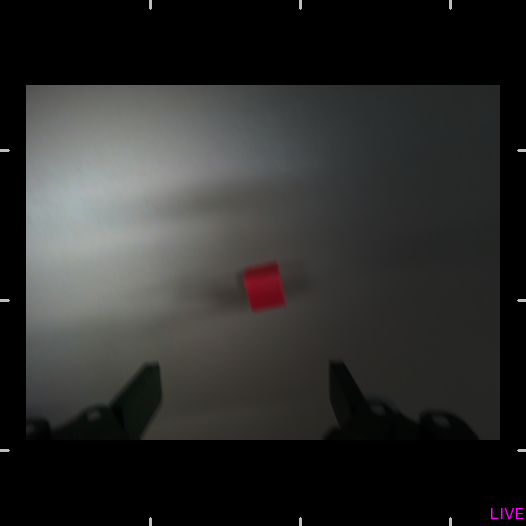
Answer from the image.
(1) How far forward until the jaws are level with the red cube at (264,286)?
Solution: 12 centimeters
